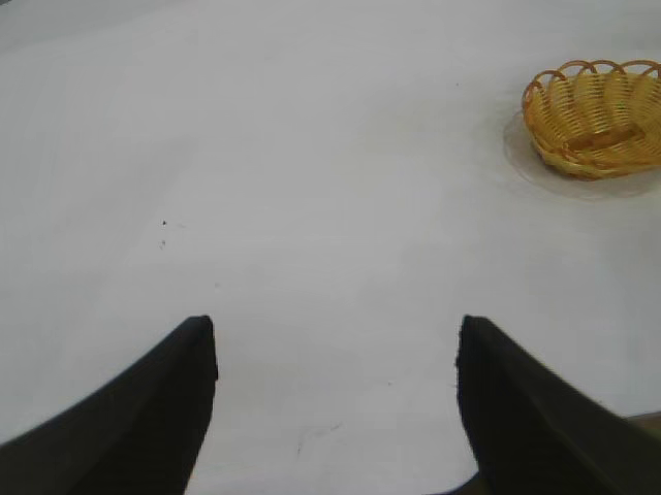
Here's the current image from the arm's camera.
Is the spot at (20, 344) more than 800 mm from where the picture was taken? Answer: no
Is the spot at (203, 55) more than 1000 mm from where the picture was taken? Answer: no
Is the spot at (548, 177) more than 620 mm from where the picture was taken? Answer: no
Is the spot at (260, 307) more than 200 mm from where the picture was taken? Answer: yes
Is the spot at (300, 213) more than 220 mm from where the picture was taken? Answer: yes
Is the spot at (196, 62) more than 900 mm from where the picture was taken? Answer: no
